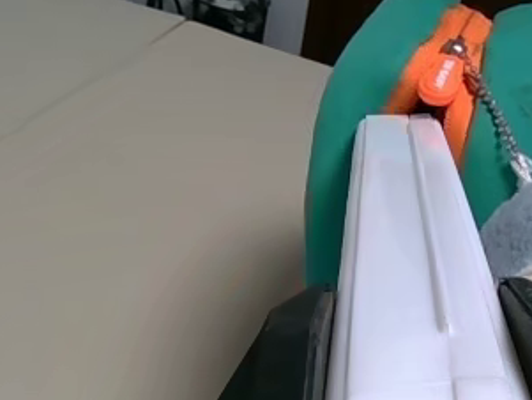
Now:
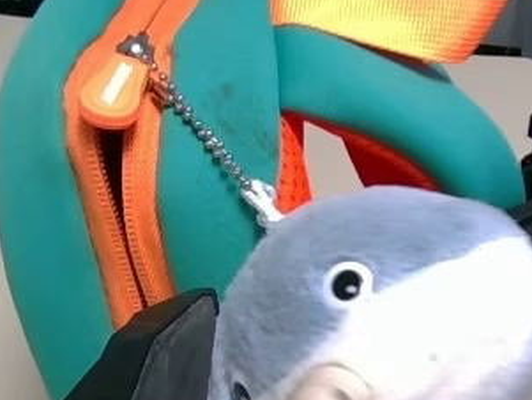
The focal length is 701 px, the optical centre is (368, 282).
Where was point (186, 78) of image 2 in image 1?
[495, 77]
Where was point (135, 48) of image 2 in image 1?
[458, 50]
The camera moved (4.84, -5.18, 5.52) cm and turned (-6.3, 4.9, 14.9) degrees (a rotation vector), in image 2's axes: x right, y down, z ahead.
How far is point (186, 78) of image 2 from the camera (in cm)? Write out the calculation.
Same point in image 1: (495, 77)
Lens distortion: small
With the camera's turn undone = (495, 77) rotated by (6.3, -4.9, -14.9) degrees = (370, -26)
Disparity in x = 370 - 186 = 184 px
Pixels from centre = 370 - 368 = 2 px
Depth = (focal length * move right - pixels from centre * move ahead) / disparity = (701 * 4.84 - 2 * 5.52) / 184 = (3392.84 - 11.04) / 184 = 3381.8 / 184 = 18.4 cm
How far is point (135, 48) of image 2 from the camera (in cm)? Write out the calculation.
Same point in image 1: (458, 50)
Lens distortion: small
With the camera's turn undone = (458, 50) rotated by (6.3, -4.9, -14.9) degrees = (326, -46)
Disparity in x = 326 - 135 = 191 px
Pixels from centre = 326 - 368 = -42 px
Depth = (focal length * move right - pixels from centre * move ahead) / disparity = (701 * 4.84 - (-42) * 5.52) / 191 = (3392.84 - (-231.84)) / 191 = 3624.68 / 191 = 19.0 cm
